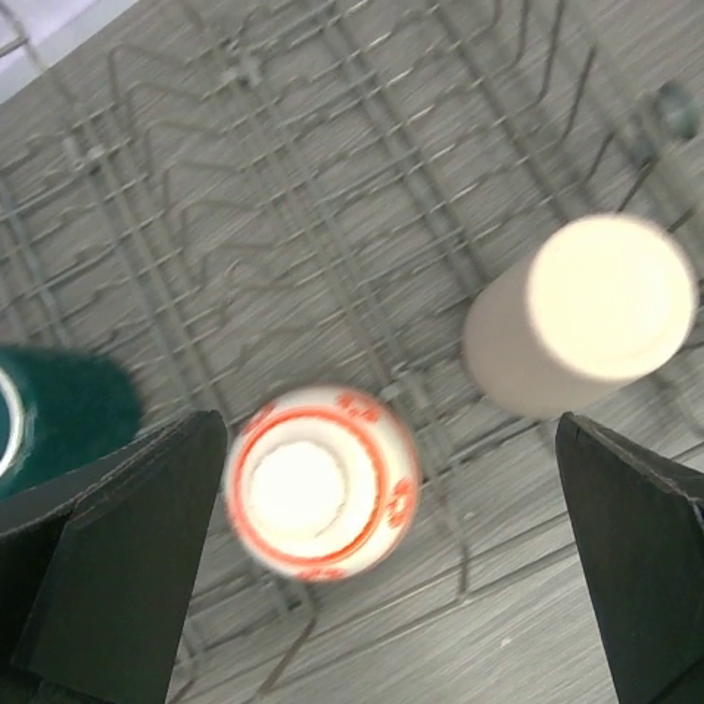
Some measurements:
> Before the grasp: does the beige cup at pixel (592, 312) fit within a 5 in grip aperture?
Yep.
> Which object has the greater depth, the dark green mug or the beige cup at pixel (592, 312)?
dark green mug
